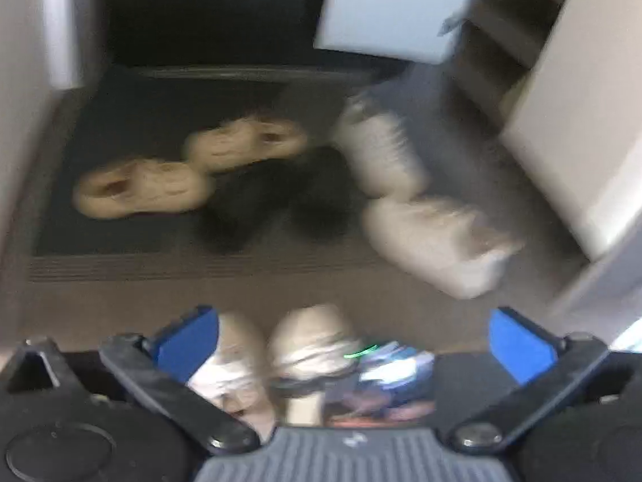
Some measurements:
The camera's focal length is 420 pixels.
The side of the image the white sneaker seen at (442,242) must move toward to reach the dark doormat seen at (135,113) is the left.
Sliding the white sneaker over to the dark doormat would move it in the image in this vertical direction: up.
